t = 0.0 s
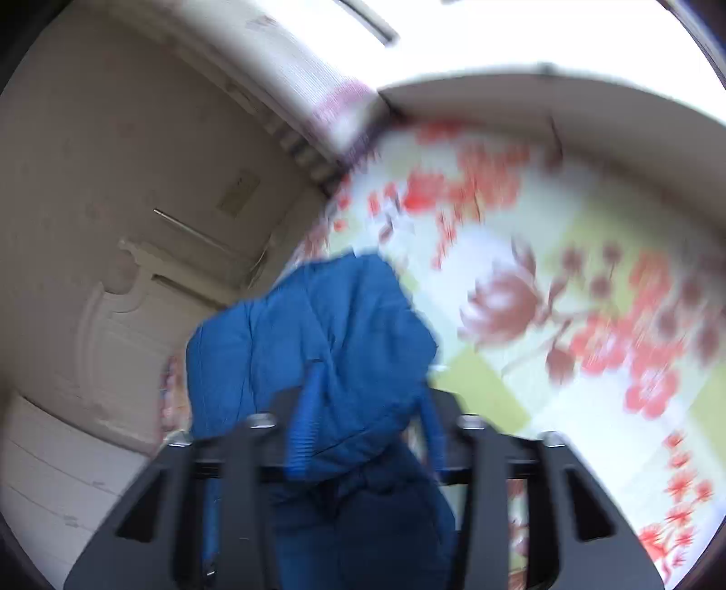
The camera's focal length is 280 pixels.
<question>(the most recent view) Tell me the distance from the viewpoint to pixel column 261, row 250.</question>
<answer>It's 101.6 centimeters away.</answer>
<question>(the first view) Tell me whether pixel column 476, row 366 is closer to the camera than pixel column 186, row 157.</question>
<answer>Yes</answer>
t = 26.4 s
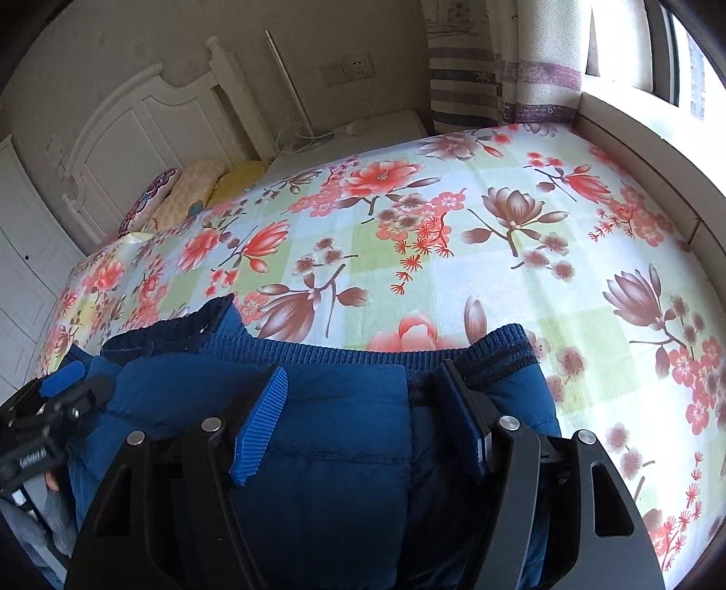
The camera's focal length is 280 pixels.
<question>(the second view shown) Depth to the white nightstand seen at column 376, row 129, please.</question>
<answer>Roughly 74.6 centimeters from the viewpoint.</answer>
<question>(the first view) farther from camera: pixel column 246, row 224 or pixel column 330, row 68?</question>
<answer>That's pixel column 246, row 224.</answer>
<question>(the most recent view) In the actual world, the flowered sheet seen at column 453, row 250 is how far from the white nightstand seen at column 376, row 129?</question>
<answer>The distance is about 74.5 centimeters.</answer>
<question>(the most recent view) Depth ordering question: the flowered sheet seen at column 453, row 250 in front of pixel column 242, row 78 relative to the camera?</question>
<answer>Yes</answer>
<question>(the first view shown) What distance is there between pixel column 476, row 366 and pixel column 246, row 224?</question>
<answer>The distance is about 102.7 centimeters.</answer>
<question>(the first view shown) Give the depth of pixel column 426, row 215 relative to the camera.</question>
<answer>20.5 centimeters from the camera.</answer>
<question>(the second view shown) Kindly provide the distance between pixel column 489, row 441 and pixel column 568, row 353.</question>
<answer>Roughly 8.8 centimeters in a straight line.</answer>
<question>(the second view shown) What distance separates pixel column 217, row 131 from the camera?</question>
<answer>I'd estimate 82.3 centimeters.</answer>
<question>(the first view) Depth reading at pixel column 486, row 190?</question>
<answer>About 17.1 centimeters from the camera.</answer>
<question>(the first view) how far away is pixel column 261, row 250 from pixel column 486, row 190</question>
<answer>It comes to 98.0 centimeters.</answer>
